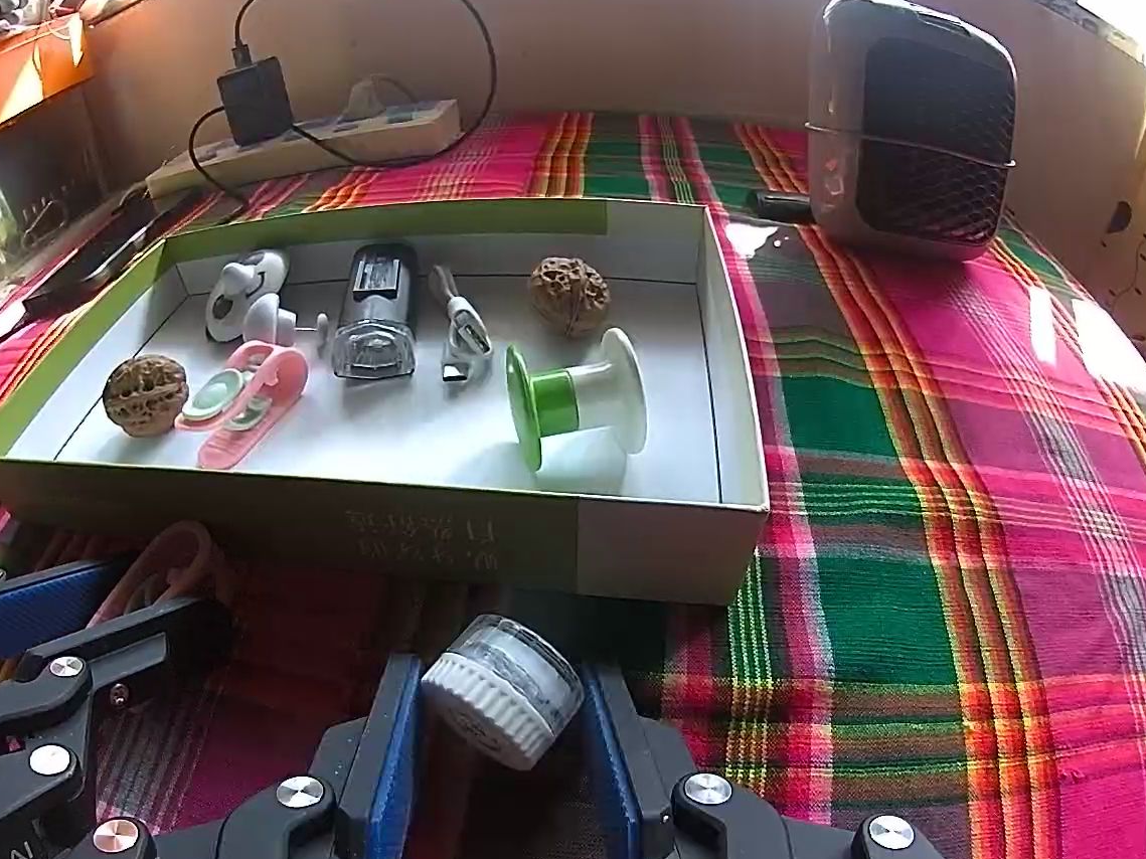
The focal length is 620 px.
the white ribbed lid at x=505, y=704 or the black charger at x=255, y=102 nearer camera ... white ribbed lid
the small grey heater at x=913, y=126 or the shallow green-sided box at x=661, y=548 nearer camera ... shallow green-sided box
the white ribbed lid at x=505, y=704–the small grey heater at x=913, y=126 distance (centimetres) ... 28.6
